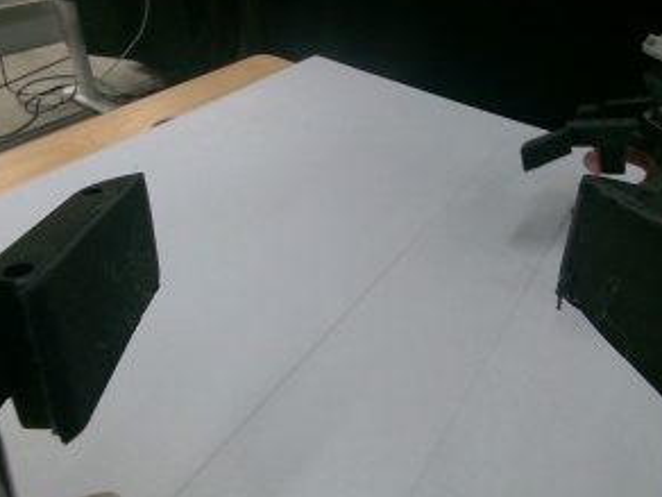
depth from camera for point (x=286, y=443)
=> roughly 25.9 centimeters
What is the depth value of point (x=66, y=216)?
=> roughly 7.9 centimeters
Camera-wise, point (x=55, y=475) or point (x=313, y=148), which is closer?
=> point (x=55, y=475)
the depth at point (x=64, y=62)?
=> roughly 235.5 centimeters
